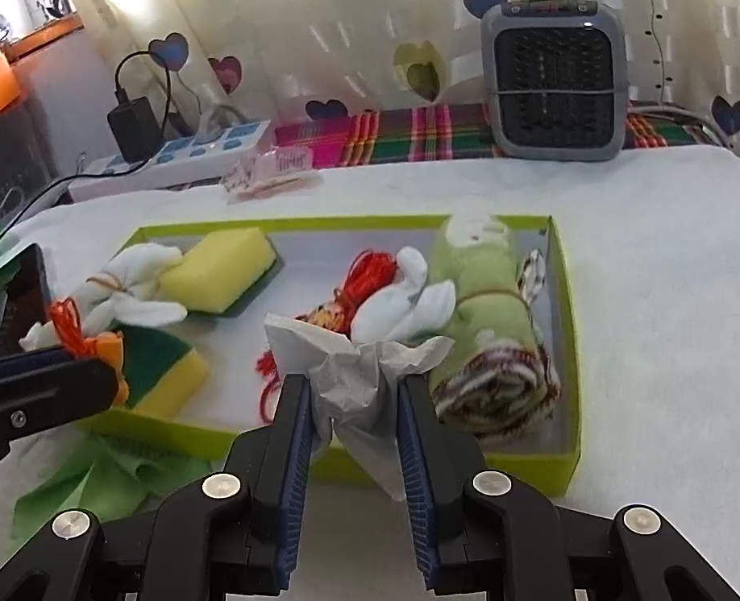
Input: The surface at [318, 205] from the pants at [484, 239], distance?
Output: I don't see the pants anywhere in the frame.
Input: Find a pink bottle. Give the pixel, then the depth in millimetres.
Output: I can't answer that: there isn't a pink bottle in the photo.
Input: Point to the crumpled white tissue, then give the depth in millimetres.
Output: [352, 369], 115 mm
